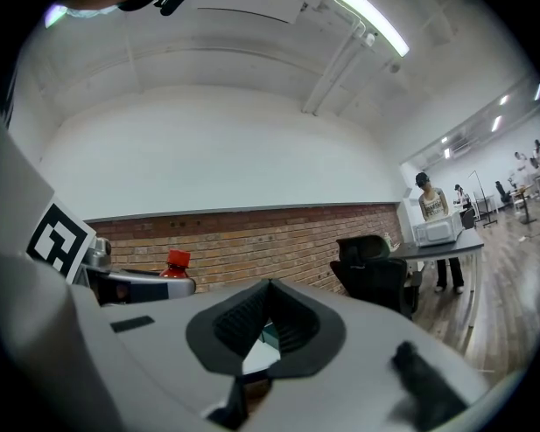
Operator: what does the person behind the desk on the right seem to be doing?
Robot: standing at a white box-shaped object
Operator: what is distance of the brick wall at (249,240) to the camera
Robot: 1.000 m
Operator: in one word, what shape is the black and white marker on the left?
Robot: square
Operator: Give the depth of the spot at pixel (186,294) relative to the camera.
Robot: 0.119 m
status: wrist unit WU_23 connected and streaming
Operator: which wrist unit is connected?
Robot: WU_23
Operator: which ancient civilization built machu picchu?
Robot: the inca
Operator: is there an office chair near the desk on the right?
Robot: yes, there's a black office chair beside it.
